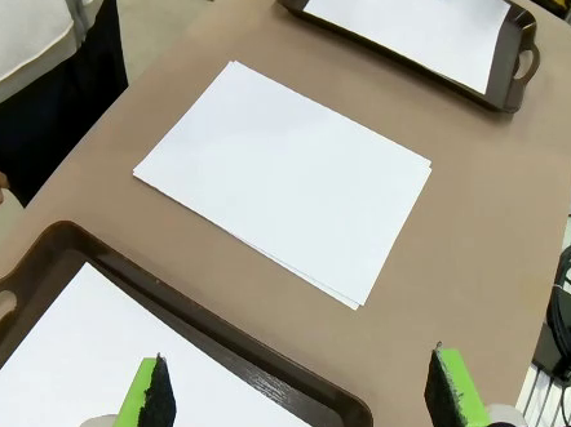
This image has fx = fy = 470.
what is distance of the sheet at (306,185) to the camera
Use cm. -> approximately 53.5 cm
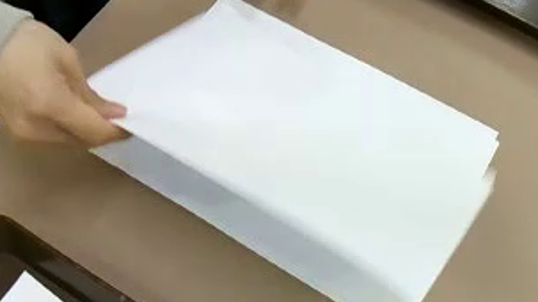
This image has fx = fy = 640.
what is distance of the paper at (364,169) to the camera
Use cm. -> approximately 53.6 cm
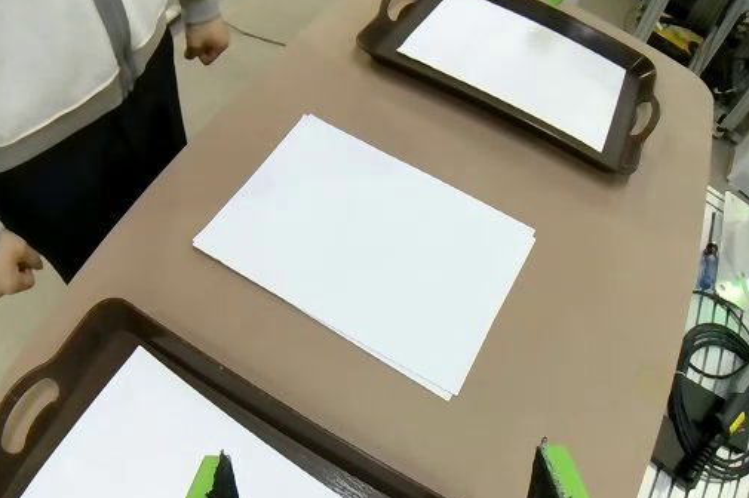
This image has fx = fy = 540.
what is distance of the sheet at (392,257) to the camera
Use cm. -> approximately 53.5 cm
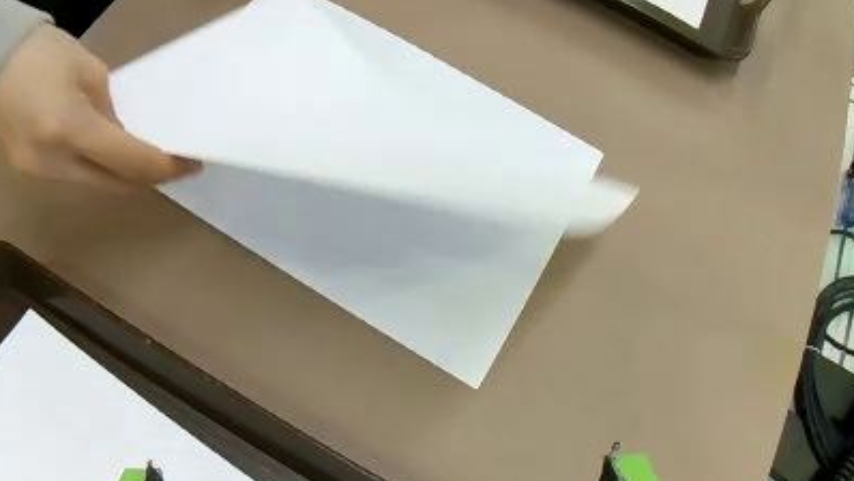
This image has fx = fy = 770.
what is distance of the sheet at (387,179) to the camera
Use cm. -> approximately 53.1 cm
